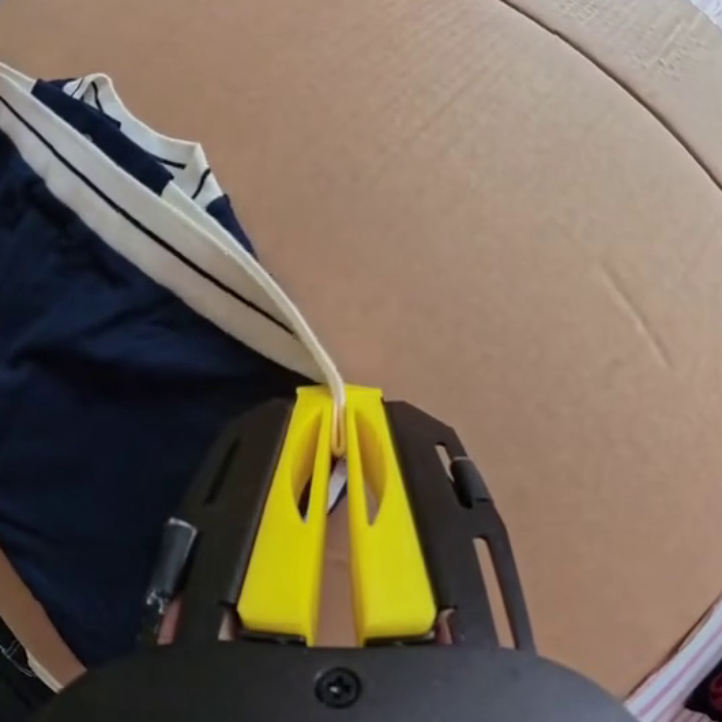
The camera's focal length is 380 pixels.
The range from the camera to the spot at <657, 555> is 23.9 cm.
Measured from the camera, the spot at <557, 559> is 24.1 cm away.
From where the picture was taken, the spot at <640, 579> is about 23.8 cm away.
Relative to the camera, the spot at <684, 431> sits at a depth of 24.7 cm.
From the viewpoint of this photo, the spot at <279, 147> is 26.1 cm away.
